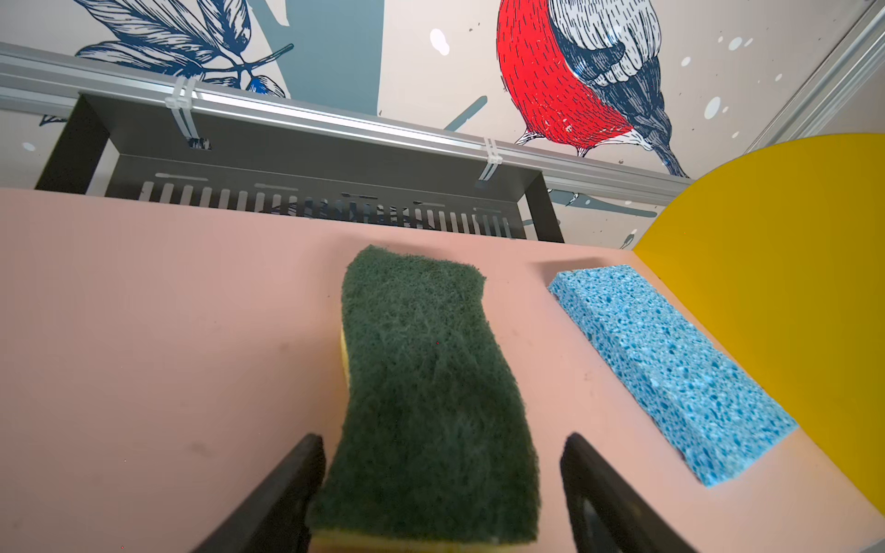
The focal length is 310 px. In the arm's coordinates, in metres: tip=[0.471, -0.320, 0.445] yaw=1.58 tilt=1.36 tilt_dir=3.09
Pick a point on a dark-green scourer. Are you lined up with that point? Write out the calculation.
Dark-green scourer: pixel (432, 383)
Where the gripper would land if lowered vertically: (438, 449)
Offset right in the image ≈ -0.003 m
Offset up in the image ≈ 0.020 m
Image right, in the arm's axes = (cos(yaw), sin(yaw)) = (cos(1.58), sin(1.58)) = (-0.009, 1.000)
Image up, in the arm's axes = (-sin(yaw), cos(yaw)) = (-1.000, -0.009)
Move = offset right × image right + offset up × image up = -0.003 × (-0.009, 1.000) + 0.020 × (-1.000, -0.009) = (-0.020, -0.003) m
Goal = tip + move = (0.471, -0.320) + (-0.020, -0.003) = (0.451, -0.323) m
Distance to move = √((-0.020)² + (-0.003)²) = 0.02022 m
Lined up (within 0.02 m)? 0.02022 ≥ 0.02, so no
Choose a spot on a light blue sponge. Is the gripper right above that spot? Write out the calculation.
Light blue sponge: pixel (671, 365)
Where the gripper would land if lowered vertically: (438, 449)
Offset right in the image ≈ 0.134 m
Offset up in the image ≈ 0.058 m
Image right, in the arm's axes = (cos(yaw), sin(yaw)) = (cos(1.58), sin(1.58)) = (-0.009, 1.000)
Image up, in the arm's axes = (-sin(yaw), cos(yaw)) = (-1.000, -0.009)
Move = offset right × image right + offset up × image up = 0.134 × (-0.009, 1.000) + 0.058 × (-1.000, -0.009) = (-0.059, 0.133) m
Goal = tip + move = (0.471, -0.320) + (-0.059, 0.133) = (0.412, -0.187) m
Distance to move = √((-0.059)² + 0.133²) = 0.145 m
Lined up (within 0.02 m)? 0.145 ≥ 0.02, so no
